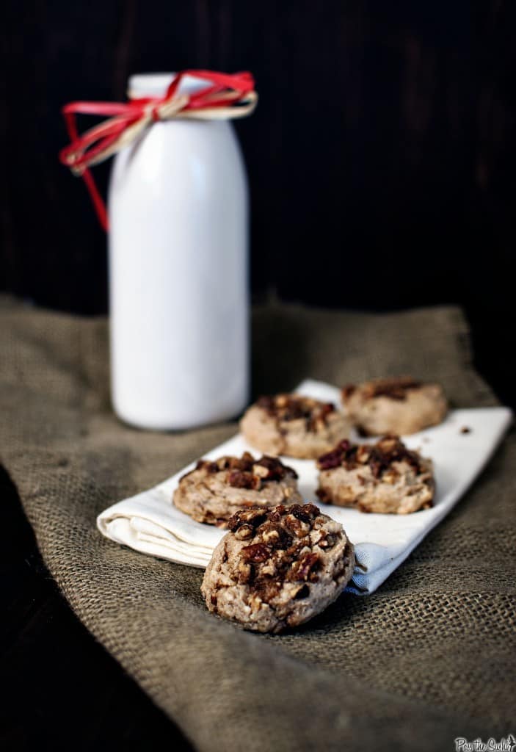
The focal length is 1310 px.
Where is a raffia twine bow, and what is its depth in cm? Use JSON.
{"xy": [147, 114], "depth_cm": 74.7}
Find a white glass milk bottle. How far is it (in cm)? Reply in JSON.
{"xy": [177, 270], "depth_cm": 76.7}
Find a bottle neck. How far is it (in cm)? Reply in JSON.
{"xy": [161, 85], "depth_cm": 74.4}
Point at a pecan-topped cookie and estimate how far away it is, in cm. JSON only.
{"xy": [277, 567], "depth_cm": 57.0}
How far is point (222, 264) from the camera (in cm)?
77.8
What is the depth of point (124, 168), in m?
0.769
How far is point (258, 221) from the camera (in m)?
0.955
